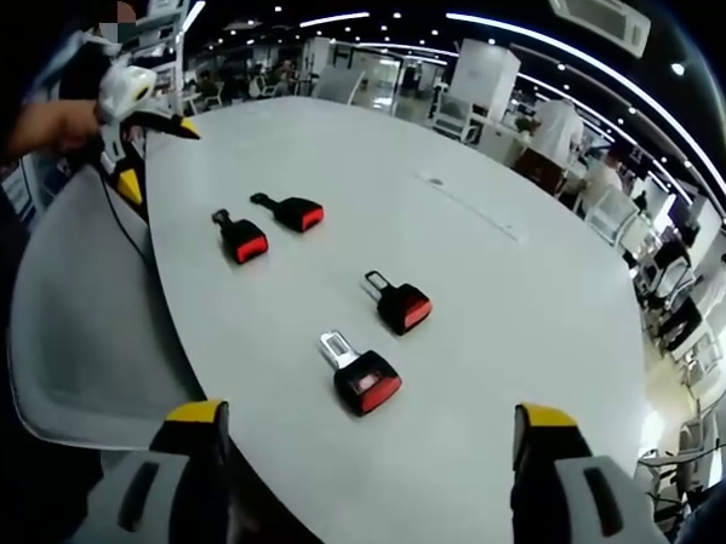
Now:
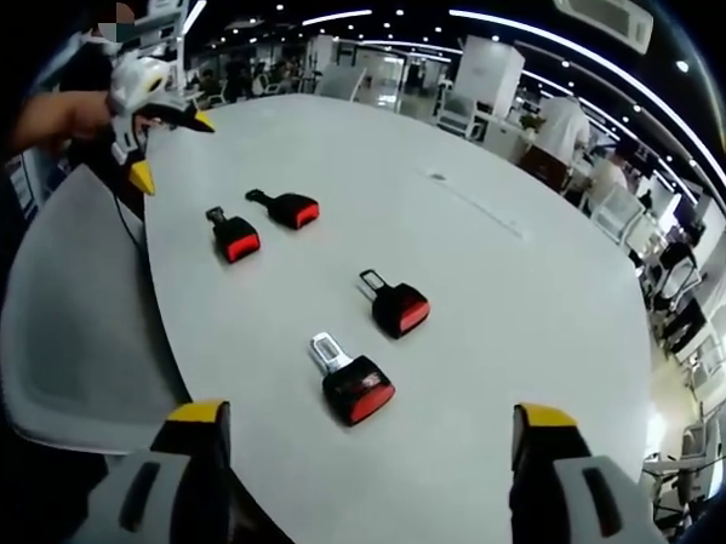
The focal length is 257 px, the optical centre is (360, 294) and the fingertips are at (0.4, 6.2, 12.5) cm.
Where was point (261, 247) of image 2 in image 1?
[268, 249]
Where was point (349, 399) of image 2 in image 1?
[359, 391]
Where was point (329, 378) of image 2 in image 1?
[339, 372]
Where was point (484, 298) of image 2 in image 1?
[481, 297]
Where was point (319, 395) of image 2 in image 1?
[330, 388]
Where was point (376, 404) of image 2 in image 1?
[384, 395]
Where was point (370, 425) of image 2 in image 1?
[378, 417]
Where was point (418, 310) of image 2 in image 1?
[421, 308]
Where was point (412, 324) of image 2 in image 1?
[415, 321]
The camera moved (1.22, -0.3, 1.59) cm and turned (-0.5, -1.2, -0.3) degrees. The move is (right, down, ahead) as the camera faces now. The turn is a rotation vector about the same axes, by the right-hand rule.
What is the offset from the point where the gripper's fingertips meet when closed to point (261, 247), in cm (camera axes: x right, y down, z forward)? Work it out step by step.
Same point in image 1: (268, 249)
Lens distortion: too large to triangulate
Depth ≈ 32.1 cm
Right of the camera ≈ -13.2 cm
Down from the camera ≈ -6.3 cm
Offset = (right, down, depth) − fingertips = (-13.2, -6.3, 32.1) − (0.4, 6.2, 12.5) = (-13.6, -12.5, 19.6) cm
Between the fingers? no
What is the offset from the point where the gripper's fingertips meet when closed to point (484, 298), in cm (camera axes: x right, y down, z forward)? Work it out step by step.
Same point in image 1: (481, 297)
Lens distortion: small
Corrected for the turn = (481, 297) rotated by (0.5, 1.2, 0.3) degrees = (488, 295)
Parallax in x = 488 − 484 = 4 px, too small to triangulate
Depth ≈ 31.2 cm
Right of the camera ≈ 16.4 cm
Down from the camera ≈ 0.5 cm
Offset = (right, down, depth) − fingertips = (16.4, 0.5, 31.2) − (0.4, 6.2, 12.5) = (16.0, -5.7, 18.7) cm
Between the fingers? no
